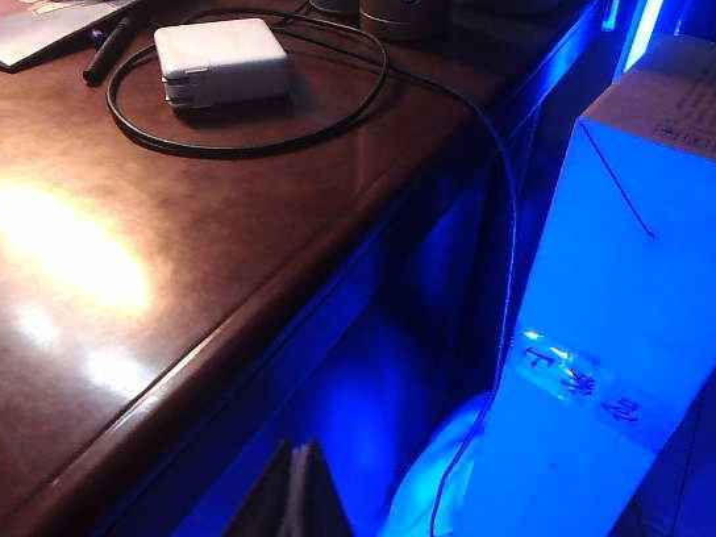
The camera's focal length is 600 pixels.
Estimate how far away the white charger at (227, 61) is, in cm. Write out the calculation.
True size ≈ 7.7 cm
Endpoints: (163, 69), (286, 55)
Apparent size = √((286 − 163)² + (69 − 55)²) = 124 px
Depth = focal length × true size ÷ apparent size = 600 × 7.7 ÷ 124 = 37.3 cm
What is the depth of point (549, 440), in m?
0.450
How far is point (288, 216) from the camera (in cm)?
29.8
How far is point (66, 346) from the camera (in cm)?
23.1
